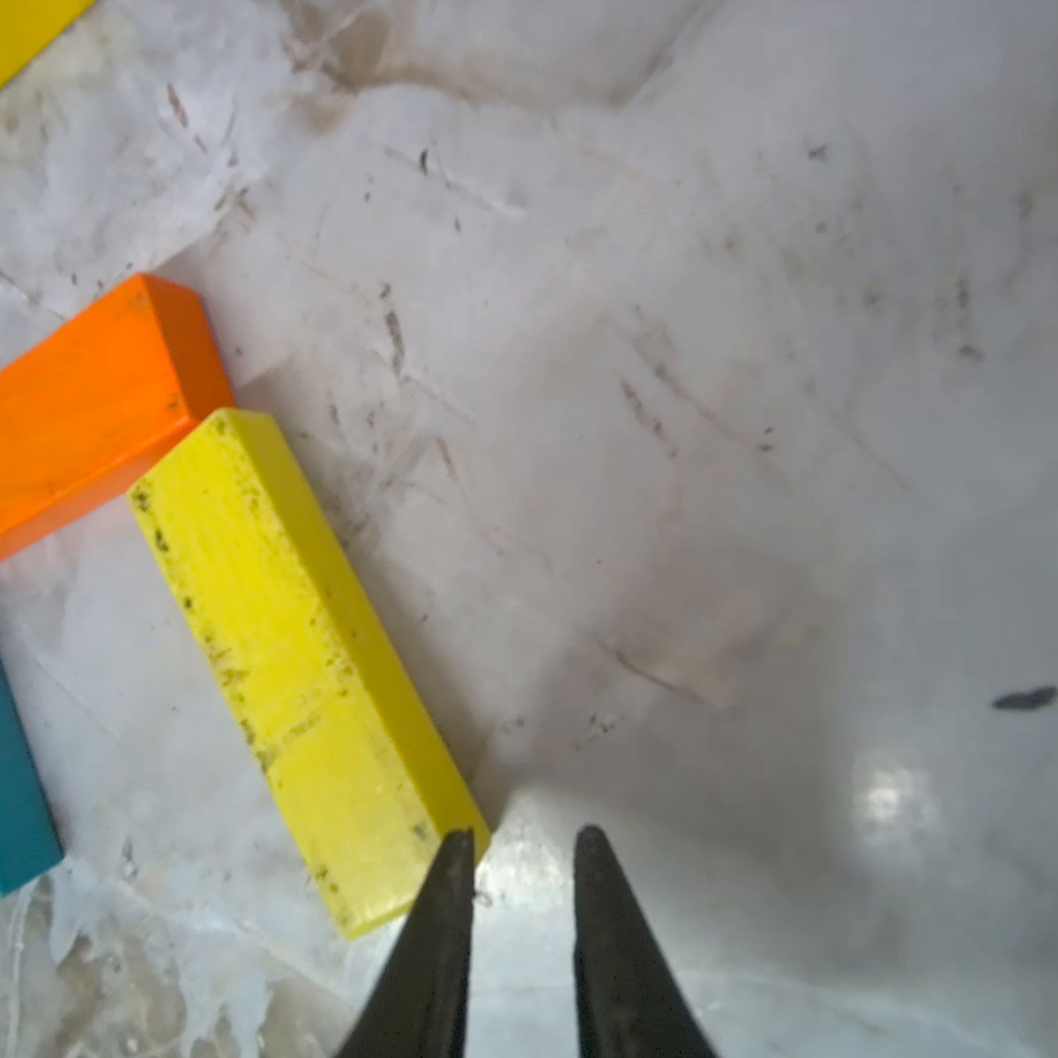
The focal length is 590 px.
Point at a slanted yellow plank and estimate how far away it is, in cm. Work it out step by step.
Position in the image: (296, 659)
Edges: (230, 707), (382, 627)
Apparent size = √((382 − 230)² + (707 − 627)²) = 172 px
True size ≈ 3.1 cm
Depth = focal length × true size ÷ apparent size = 590 × 3.1 ÷ 172 = 10.6 cm
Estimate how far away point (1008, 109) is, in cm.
8.4
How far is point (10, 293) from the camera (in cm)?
13.7
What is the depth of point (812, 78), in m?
0.090
